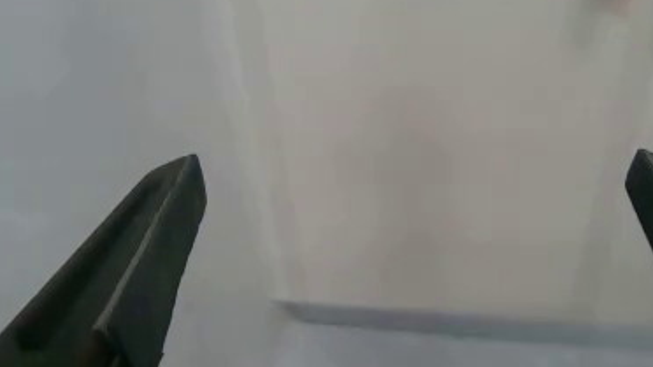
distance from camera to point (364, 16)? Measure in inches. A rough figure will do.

Around 23 inches

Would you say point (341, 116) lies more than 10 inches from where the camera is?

Yes

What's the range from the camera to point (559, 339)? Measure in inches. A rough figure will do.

Around 34 inches

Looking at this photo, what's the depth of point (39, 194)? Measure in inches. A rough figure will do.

Around 16 inches

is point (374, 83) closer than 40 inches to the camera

Yes

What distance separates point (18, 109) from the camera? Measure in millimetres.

Around 386 millimetres

